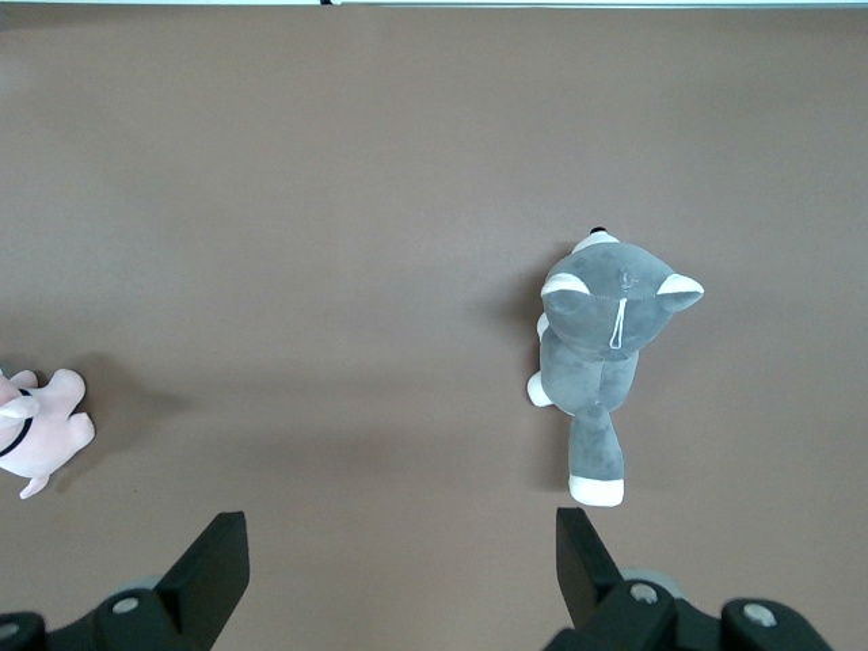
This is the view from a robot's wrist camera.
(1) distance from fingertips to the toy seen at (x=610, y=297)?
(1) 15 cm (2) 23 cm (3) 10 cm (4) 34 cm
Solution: 4
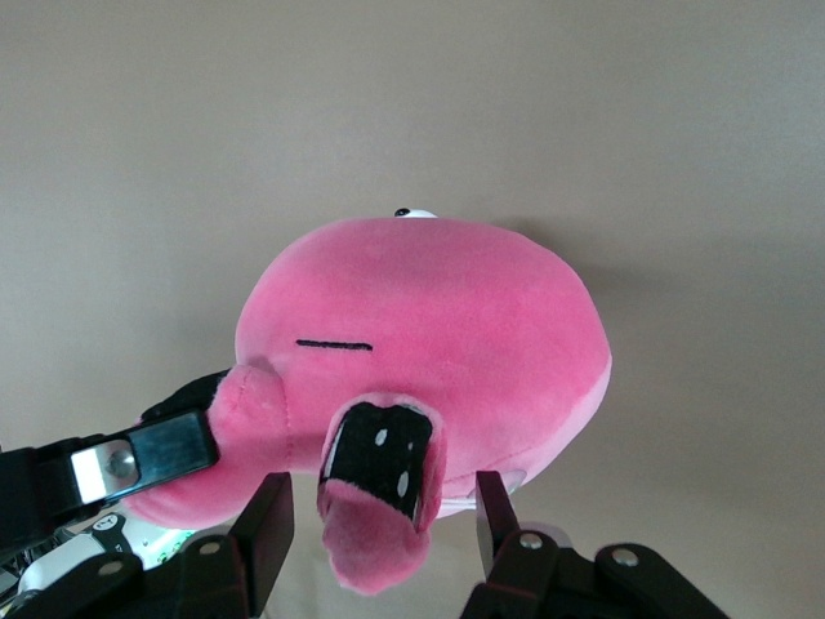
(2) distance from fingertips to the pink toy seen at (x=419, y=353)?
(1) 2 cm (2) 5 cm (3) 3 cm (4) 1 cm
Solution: 2
